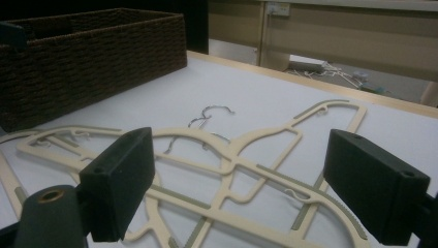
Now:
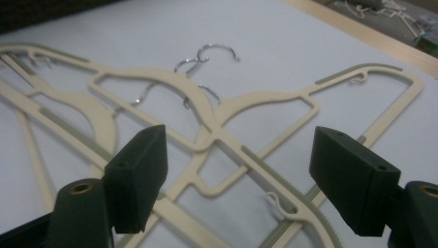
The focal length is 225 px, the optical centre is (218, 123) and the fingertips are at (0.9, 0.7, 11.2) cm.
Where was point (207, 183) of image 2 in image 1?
[239, 194]
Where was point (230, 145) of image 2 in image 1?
[248, 166]
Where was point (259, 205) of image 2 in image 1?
[282, 202]
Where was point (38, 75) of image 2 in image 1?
[81, 147]
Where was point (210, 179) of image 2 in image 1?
[240, 191]
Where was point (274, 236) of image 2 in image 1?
[299, 218]
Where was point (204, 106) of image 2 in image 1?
[219, 145]
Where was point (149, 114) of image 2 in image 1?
[179, 157]
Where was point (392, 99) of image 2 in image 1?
[349, 120]
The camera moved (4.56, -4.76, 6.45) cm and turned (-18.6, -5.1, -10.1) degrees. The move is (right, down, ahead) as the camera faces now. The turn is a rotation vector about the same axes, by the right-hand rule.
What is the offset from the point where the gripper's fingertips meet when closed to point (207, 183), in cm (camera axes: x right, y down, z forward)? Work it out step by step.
Match in image 1: (239, 194)
Lens distortion: small
Corrected for the turn = (239, 194) rotated by (18.6, 5.1, 10.1) degrees = (252, 124)
Parallax in y = 124 - 183 = -59 px
Pixels from centre = 124 - 123 = 1 px
Depth = (focal length · move down - pixels from centre · move ahead) / parallax = (225 · (-4.76) - 1 · 6.45) / (-59) = (-1071 - 6.45) / (-59) = -1077.45 / (-59) = 18.3 cm
Right of the camera = (x - centre x) · depth / focal length = (207 - 218) · 18.3 / 225 = -0.9 cm
Down from the camera = (y - centre y) · depth / focal length = (183 - 123) · 18.3 / 225 = 4.9 cm
Offset = (right, down, depth) - fingertips = (-0.9, 4.9, 18.3) - (0.9, 0.7, 11.2) = (-1.8, 4.2, 7.1) cm
Would closing now pinch that exact spot? no
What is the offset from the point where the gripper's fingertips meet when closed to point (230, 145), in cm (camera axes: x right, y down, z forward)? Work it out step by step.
Match in image 1: (248, 166)
Lens distortion: small
Corrected for the turn = (248, 166) rotated by (18.6, 5.1, 10.1) degrees = (267, 99)
Parallax in y = 99 - 145 = -46 px
Pixels from centre = 99 - 123 = -24 px
Depth = (focal length · move down - pixels from centre · move ahead) / parallax = (225 · (-4.76) - (-24) · 6.45) / (-46) = (-1071 - (-154.8)) / (-46) = -916.2 / (-46) = 19.9 cm
Right of the camera = (x - centre x) · depth / focal length = (230 - 218) · 19.9 / 225 = 1.1 cm
Down from the camera = (y - centre y) · depth / focal length = (145 - 123) · 19.9 / 225 = 1.9 cm
Offset = (right, down, depth) - fingertips = (1.1, 1.9, 19.9) - (0.9, 0.7, 11.2) = (0.2, 1.2, 8.7) cm
Would closing now pinch that exact spot? no
